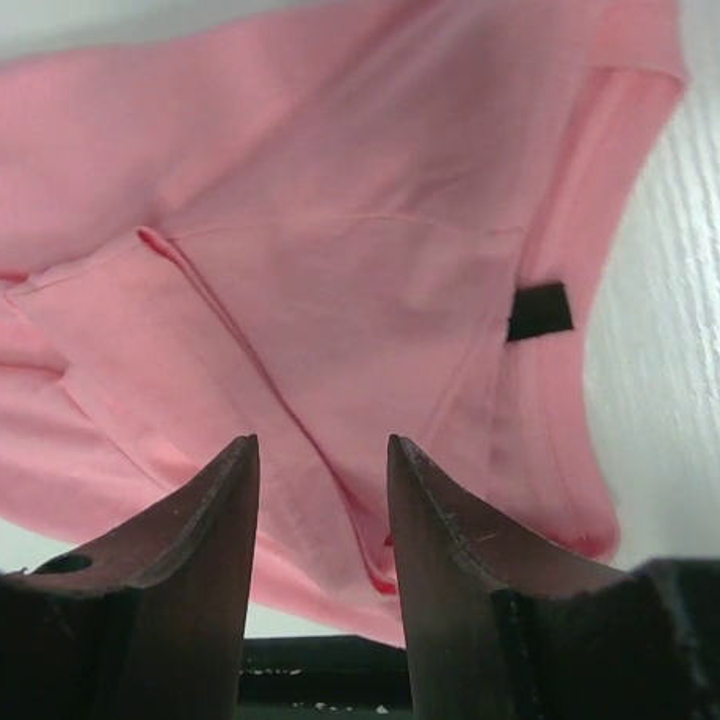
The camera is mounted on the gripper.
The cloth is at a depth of 24 cm.
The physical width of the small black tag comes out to 2 cm.
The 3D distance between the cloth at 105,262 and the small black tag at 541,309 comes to 16 cm.
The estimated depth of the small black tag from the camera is 19 cm.
